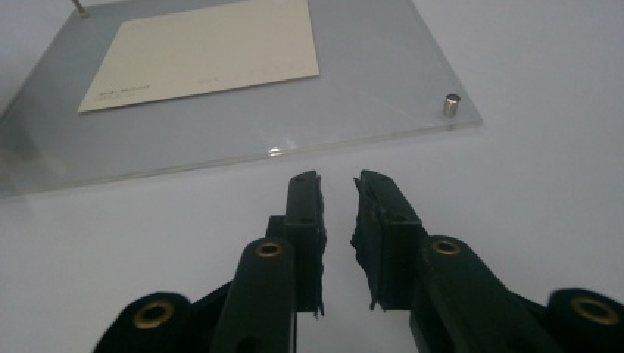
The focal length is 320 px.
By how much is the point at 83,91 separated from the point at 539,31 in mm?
361

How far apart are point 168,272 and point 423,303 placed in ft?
0.436

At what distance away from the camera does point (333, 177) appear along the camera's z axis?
0.183 metres

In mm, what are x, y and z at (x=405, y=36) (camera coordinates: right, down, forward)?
(75, -112, 255)

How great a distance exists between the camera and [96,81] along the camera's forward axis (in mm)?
265

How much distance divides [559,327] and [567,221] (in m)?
0.129

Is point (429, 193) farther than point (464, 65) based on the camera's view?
No

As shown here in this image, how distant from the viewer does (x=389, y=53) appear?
0.244 m

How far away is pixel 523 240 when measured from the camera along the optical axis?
0.150 metres

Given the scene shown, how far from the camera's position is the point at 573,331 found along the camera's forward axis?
0.052 metres

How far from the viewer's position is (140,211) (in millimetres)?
183

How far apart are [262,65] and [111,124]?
12.0cm

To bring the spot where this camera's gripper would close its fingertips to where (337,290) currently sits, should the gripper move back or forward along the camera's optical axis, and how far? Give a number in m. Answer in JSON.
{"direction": "forward", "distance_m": 0.034}

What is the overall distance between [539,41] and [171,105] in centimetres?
27.5

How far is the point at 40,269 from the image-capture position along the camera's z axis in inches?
6.62

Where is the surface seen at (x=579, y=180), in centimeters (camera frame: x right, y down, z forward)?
(14.0, 0.2, 16.5)

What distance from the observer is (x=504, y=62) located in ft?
0.737

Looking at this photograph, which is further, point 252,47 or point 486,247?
point 252,47

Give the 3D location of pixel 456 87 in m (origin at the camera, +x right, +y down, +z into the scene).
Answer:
(0.098, -0.060, 0.215)

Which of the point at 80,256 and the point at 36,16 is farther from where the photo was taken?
the point at 36,16

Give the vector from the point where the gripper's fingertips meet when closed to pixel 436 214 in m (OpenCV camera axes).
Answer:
(0.055, 0.013, 0.050)

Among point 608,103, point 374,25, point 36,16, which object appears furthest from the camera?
point 36,16

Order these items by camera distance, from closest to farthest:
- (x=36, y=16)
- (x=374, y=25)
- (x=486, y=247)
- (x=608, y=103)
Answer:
1. (x=486, y=247)
2. (x=608, y=103)
3. (x=374, y=25)
4. (x=36, y=16)

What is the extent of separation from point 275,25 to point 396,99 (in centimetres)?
14.1

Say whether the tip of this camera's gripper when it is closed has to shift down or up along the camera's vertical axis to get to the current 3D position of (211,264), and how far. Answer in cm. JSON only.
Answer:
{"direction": "down", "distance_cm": 3.8}

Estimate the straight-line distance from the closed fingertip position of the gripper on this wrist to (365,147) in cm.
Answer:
8.7

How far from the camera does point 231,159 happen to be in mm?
198
